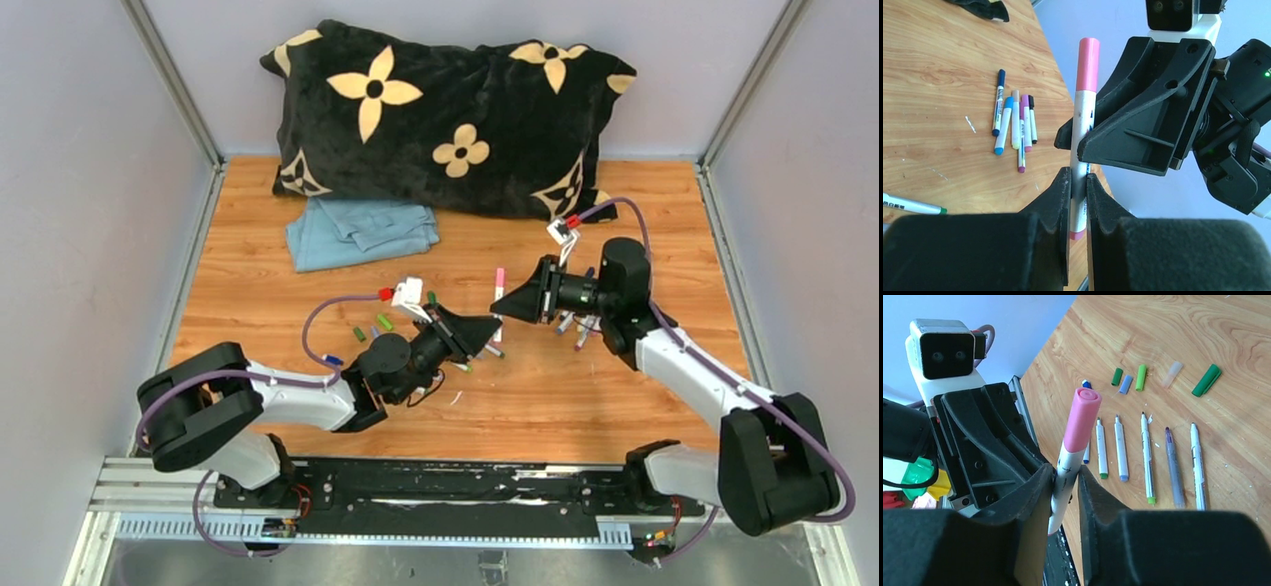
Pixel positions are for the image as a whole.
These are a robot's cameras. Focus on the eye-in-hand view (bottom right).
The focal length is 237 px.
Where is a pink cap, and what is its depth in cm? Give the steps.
Location: (1083, 418)
Edges: (1068, 417), (1094, 424)
Apparent span = sqrt((1094 - 1068)^2 + (424 - 417)^2) = 27 px
Real span: about 1.2 cm
Distance from the camera = focal length * real span / apparent span = 237 * 1.2 / 27 = 10.5 cm
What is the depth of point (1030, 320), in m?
0.696
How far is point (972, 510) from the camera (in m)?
0.197
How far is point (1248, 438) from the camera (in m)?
0.243
